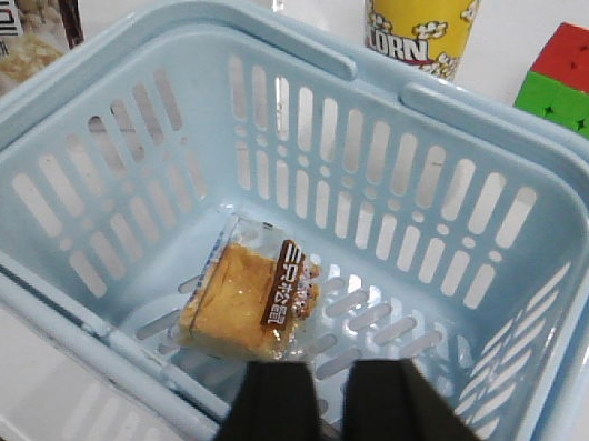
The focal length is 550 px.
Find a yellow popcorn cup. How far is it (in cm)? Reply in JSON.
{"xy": [417, 27], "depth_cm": 45.5}
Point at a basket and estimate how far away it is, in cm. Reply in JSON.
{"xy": [467, 123], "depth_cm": 30.4}
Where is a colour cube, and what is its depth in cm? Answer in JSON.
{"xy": [588, 81], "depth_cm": 45.3}
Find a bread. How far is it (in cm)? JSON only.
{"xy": [250, 301], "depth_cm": 38.1}
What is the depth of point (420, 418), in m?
0.090
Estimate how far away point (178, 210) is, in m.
0.441
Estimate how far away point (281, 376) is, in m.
0.106
